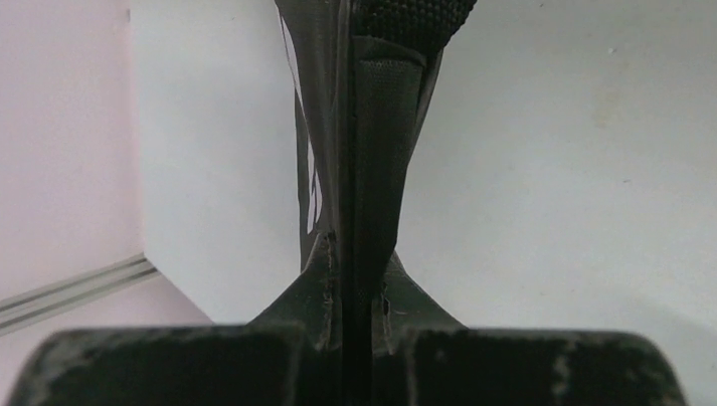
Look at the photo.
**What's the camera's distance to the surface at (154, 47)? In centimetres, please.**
The surface at (154, 47) sits about 49.9 centimetres away.

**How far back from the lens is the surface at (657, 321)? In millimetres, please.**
232 millimetres or so.

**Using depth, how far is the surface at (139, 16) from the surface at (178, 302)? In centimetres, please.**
Approximately 39.9 centimetres.

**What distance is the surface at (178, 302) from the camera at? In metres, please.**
Estimated at 0.655 metres.

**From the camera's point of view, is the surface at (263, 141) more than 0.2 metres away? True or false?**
true

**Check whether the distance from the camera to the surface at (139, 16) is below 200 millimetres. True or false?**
false

